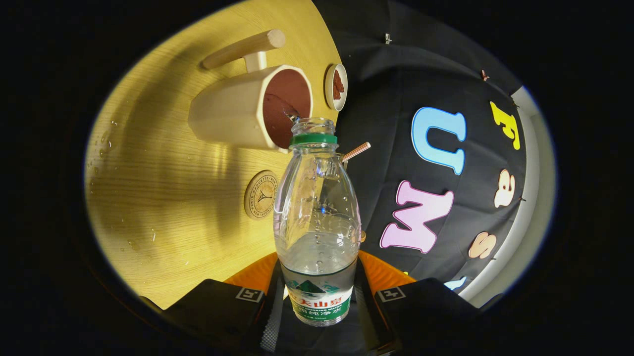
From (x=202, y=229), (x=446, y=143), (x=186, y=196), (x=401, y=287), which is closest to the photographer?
(x=401, y=287)

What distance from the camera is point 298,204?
0.303 ft

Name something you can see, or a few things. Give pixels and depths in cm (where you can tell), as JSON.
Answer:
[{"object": "clear plastic bottle", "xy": [317, 222]}, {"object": "wooden cup", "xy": [247, 106], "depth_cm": 7.0}, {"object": "striped straw", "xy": [356, 152], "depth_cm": 35.0}, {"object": "light wooden table", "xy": [163, 198]}, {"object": "small round dish", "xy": [336, 86], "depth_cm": 44.9}, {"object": "long wooden handle", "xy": [242, 48]}]

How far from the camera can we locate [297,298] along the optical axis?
9.7 cm

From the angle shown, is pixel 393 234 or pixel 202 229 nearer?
pixel 202 229

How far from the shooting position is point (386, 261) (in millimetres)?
654

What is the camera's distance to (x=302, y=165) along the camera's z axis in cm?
9.6

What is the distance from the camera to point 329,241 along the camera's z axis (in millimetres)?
92

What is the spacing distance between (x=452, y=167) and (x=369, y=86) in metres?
0.57

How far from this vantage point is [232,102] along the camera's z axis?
7.2 cm

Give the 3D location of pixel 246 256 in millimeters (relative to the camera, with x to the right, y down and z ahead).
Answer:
(-135, 149, 243)

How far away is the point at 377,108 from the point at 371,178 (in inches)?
14.17

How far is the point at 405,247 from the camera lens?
0.63 m

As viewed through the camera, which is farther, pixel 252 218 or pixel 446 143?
pixel 446 143

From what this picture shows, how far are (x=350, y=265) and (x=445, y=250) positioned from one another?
84.0 cm

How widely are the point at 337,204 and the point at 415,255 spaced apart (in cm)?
78.6

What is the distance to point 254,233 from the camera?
257 millimetres

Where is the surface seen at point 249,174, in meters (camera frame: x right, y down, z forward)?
(-0.106, -0.016, 0.221)
